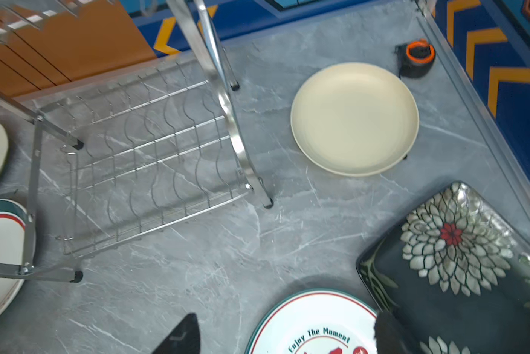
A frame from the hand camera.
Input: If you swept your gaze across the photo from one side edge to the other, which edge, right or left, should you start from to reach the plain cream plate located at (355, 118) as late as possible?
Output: left
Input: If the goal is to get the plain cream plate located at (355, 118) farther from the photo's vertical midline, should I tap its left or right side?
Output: left
